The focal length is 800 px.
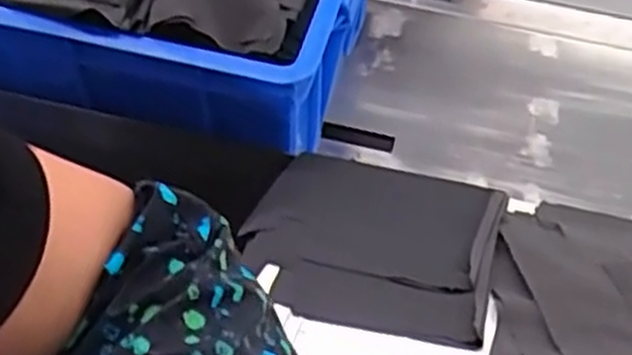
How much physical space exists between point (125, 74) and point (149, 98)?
0.093 ft

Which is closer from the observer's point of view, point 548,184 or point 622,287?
point 622,287

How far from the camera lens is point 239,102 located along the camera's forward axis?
650mm

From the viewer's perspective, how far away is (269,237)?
55.3cm

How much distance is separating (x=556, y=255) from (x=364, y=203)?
0.146 m

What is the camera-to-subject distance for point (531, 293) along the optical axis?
51.7 cm

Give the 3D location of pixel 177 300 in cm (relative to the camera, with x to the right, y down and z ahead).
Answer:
(-5.8, 5.1, 33.7)

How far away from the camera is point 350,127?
846 mm

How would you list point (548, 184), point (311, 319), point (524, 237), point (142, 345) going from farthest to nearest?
1. point (548, 184)
2. point (524, 237)
3. point (311, 319)
4. point (142, 345)

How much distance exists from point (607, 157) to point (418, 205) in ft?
1.037

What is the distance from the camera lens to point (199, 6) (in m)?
0.645

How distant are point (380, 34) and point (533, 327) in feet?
1.637

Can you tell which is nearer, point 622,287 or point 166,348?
point 166,348

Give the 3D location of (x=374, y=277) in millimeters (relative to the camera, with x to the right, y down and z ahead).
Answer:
(39, 66, 525)

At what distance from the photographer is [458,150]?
827 mm

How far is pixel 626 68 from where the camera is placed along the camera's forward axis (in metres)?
0.905

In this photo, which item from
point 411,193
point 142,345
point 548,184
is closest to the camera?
point 142,345

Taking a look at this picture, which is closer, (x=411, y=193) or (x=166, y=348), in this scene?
(x=166, y=348)

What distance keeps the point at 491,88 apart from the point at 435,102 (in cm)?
7.3

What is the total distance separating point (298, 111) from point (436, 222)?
154 mm

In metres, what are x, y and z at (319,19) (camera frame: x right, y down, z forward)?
(0.003, -0.130, 0.656)

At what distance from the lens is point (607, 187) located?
31.55 inches

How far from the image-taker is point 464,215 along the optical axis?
59.3 cm
